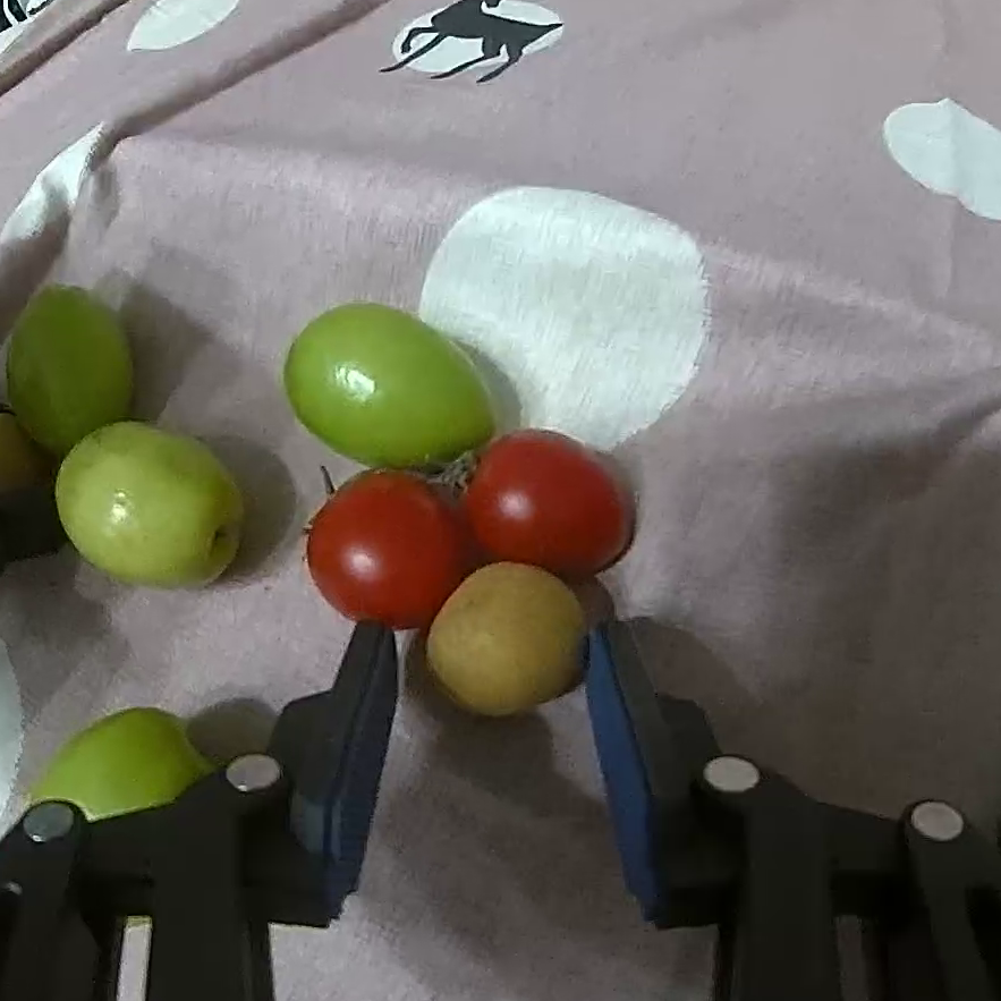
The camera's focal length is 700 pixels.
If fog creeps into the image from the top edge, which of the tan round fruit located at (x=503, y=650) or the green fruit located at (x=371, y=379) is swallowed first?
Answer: the green fruit
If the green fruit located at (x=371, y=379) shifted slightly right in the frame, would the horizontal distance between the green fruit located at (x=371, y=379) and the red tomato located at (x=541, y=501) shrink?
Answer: yes
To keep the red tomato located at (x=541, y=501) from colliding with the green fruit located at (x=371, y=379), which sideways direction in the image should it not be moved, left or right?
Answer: left
